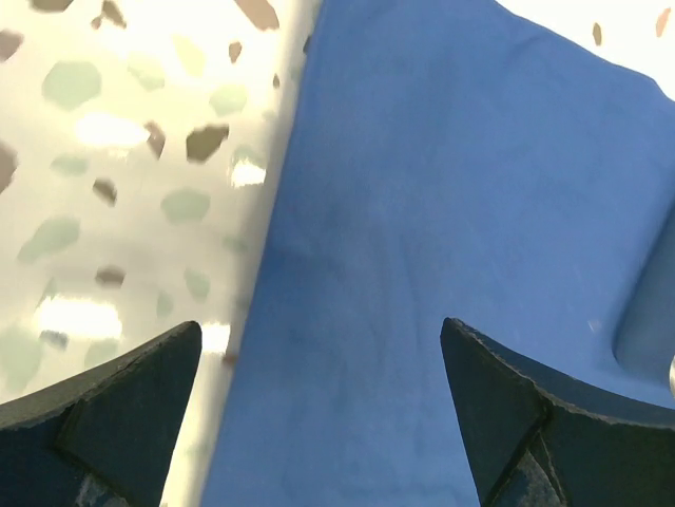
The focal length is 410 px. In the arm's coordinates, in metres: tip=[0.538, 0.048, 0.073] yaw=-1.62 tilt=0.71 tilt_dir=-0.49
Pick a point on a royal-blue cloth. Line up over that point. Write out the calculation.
Royal-blue cloth: pixel (479, 169)
Where the gripper would land: (286, 285)
Offset right in the picture: about 0.108 m
Offset up in the picture: about 0.056 m
Picture right, in the arm's axes = (cos(yaw), sin(yaw)) = (cos(-1.62), sin(-1.62)) = (-0.049, -0.999)
Picture up, in the arm's axes = (-sin(yaw), cos(yaw)) = (0.999, -0.049)
Move = offset right * picture right + offset up * picture up = 0.108 * (-0.049, -0.999) + 0.056 * (0.999, -0.049) = (0.051, -0.111) m
Target = tip + move = (0.538, 0.048) + (0.051, -0.111) = (0.589, -0.063) m
Length of the move = sqrt(0.051^2 + (-0.111)^2) = 0.122 m
Lined up already (within 0.02 m)? 0.122 >= 0.02, so no
